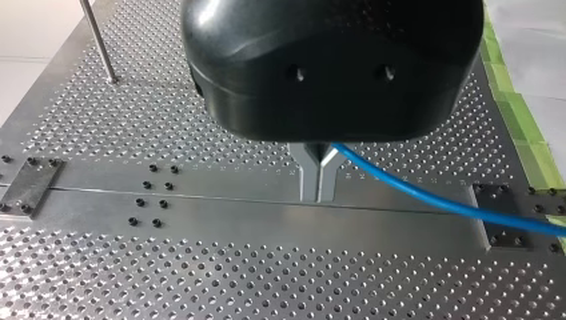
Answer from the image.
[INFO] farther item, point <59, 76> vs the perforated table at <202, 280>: point <59, 76>
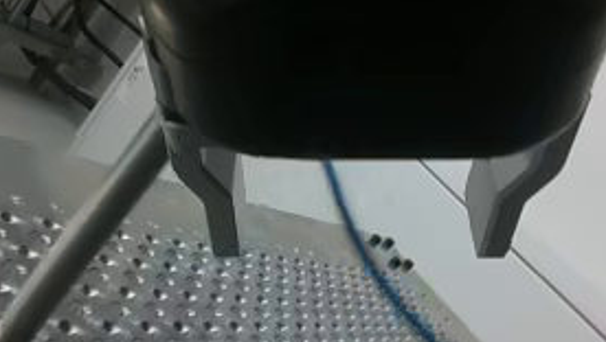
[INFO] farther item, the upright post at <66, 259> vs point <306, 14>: the upright post at <66, 259>
